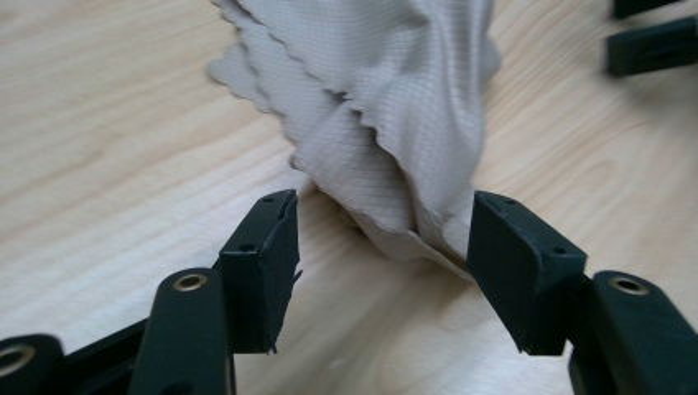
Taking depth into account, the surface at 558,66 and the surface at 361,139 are 0.159 meters apart.
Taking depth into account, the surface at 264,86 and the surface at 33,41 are 0.102 meters apart.
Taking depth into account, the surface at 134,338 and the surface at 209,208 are 0.072 meters apart.
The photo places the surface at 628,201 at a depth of 0.163 meters.
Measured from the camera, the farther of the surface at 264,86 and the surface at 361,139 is the surface at 264,86.
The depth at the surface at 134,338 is 0.064 meters.
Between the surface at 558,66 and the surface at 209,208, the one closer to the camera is the surface at 209,208.
